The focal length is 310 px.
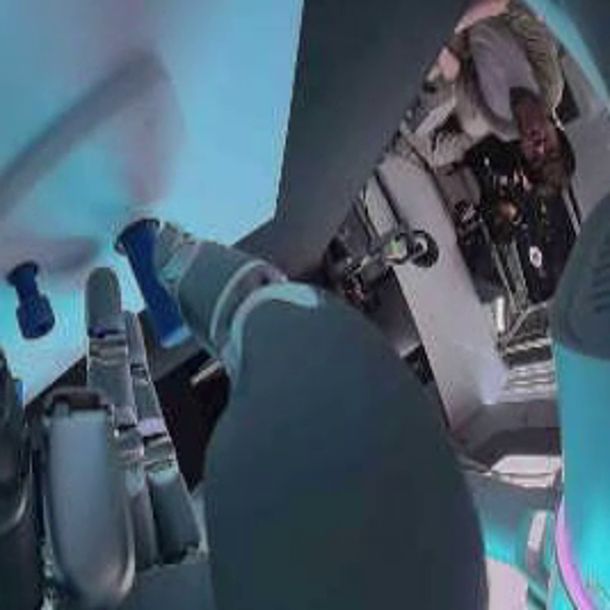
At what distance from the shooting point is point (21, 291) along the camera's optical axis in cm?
7.5

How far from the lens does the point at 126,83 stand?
0.07 meters

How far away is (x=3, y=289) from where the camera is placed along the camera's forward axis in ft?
0.24

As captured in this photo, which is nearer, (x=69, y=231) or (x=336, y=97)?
(x=69, y=231)

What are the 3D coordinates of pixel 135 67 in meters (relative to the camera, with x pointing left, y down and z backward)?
(0.040, -0.053, -0.066)

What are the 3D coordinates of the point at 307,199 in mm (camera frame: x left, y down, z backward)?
(-4, -71, -262)

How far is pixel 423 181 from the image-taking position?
2898mm

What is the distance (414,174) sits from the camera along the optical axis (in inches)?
114.05

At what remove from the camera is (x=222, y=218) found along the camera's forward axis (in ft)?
0.59

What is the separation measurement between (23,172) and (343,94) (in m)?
0.15

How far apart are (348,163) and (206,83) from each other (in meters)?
0.18

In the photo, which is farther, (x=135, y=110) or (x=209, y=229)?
(x=209, y=229)

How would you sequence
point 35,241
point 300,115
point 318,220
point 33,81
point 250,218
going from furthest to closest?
point 318,220 → point 250,218 → point 300,115 → point 35,241 → point 33,81

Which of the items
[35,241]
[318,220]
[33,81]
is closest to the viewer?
[33,81]

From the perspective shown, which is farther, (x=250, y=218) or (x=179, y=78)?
(x=250, y=218)

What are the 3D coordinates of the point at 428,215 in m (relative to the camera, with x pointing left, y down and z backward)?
(-1.183, -0.688, -2.899)

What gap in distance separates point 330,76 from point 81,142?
0.367 feet

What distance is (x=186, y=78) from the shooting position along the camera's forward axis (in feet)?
0.27

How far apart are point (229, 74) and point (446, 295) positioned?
3.23m

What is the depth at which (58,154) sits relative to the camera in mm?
62

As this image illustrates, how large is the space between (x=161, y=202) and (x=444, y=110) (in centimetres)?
191.2

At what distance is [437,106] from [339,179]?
5.419 feet

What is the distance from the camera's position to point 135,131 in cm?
8.1
